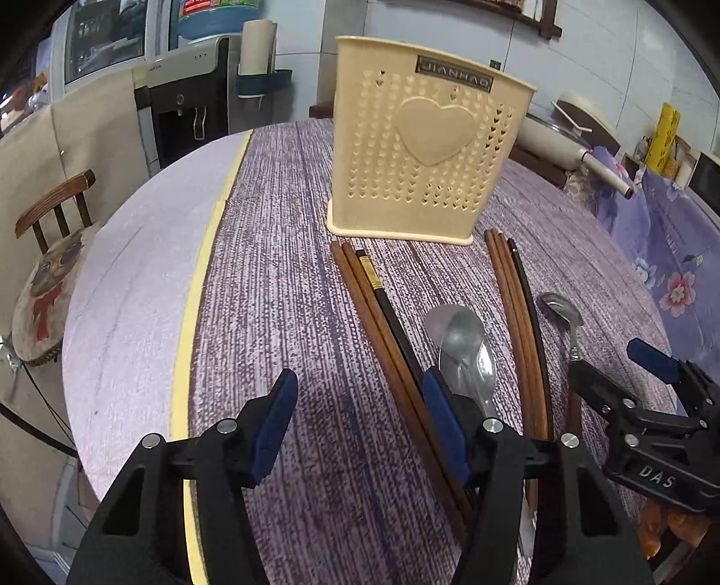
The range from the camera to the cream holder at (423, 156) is 17.0 centimetres.
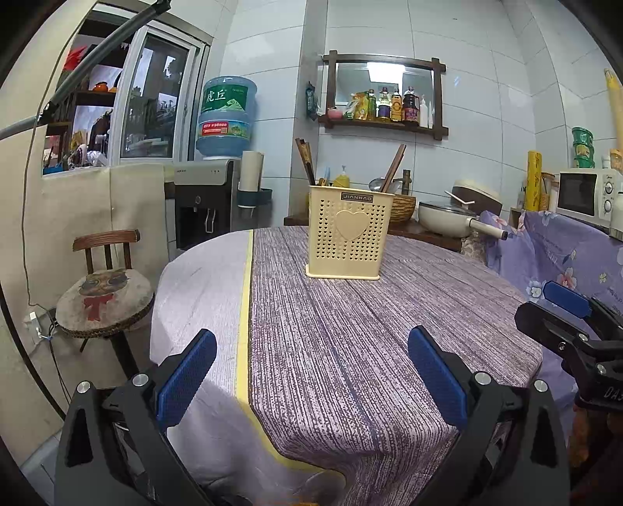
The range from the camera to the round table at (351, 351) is 23.2 centimetres.
